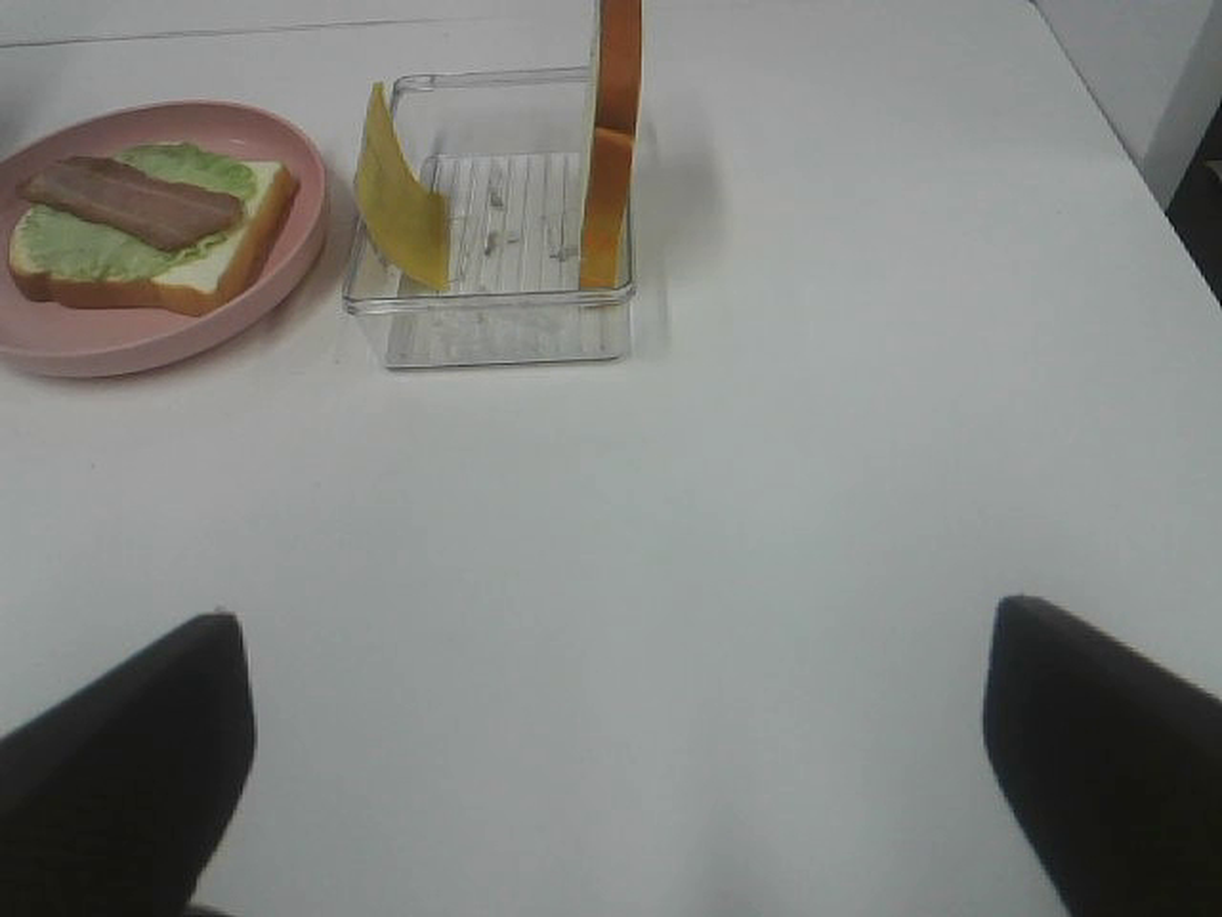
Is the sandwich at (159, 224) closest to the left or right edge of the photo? Left
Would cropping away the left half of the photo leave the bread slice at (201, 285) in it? No
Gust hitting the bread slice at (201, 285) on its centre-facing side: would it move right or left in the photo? Left
